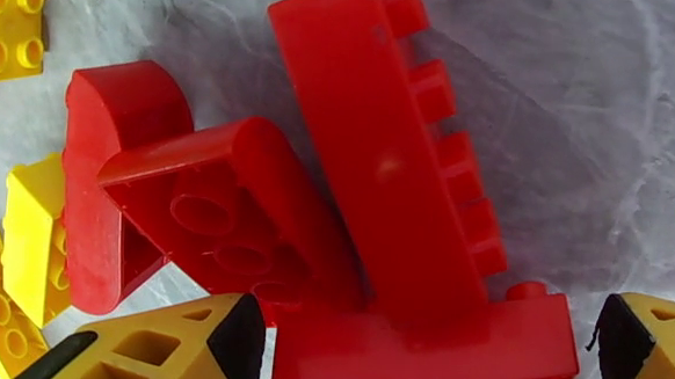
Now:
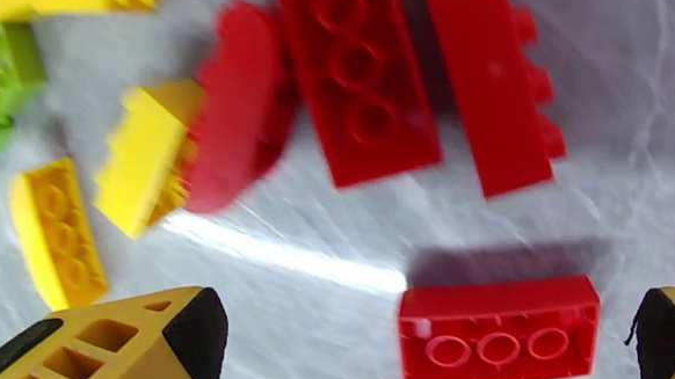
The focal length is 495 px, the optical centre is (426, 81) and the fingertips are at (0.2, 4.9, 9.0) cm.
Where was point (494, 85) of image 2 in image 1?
[390, 189]
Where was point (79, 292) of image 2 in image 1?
[21, 361]
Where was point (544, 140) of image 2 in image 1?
[471, 252]
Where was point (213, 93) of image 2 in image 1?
[66, 181]
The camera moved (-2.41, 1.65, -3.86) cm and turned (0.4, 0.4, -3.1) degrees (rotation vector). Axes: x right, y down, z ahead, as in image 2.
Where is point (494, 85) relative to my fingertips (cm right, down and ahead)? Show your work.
Match in image 1: (390, 189)
Lens distortion: small
With the camera's turn undone = (390, 189) rotated by (-0.4, -0.4, 3.1) degrees = (381, 190)
Shift in x = 381 - 494 = -113 px
Pixels from centre = 381 - 426 = -45 px
Depth = (focal length × move right - pixels from centre × move ahead) / shift = (495 × (-2.41) - (-45) × (-3.86)) / (-113) = (-1192.95 - 173.7) / (-113) = -1366.65 / (-113) = 12.1 cm
Right of the camera = (x - centre x) × depth / focal length = (494 - 426) × 12.1 / 495 = 1.7 cm
Down from the camera = (y - centre y) × depth / focal length = (85 - 81) × 12.1 / 495 = 0.1 cm
Offset = (right, down, depth) - fingertips = (1.7, 0.1, 12.1) - (0.2, 4.9, 9.0) = (1.5, -4.8, 3.1) cm
Between the fingers? no
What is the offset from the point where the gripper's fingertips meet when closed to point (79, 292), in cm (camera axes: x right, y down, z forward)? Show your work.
Match in image 1: (21, 361)
Lens distortion: too large to triangulate
Estimated depth ≈ 14.7 cm
Right of the camera ≈ -14.4 cm
Down from the camera ≈ 8.8 cm
Offset = (right, down, depth) - fingertips = (-14.4, 8.8, 14.7) - (0.2, 4.9, 9.0) = (-14.6, 3.9, 5.7) cm
Between the fingers? no
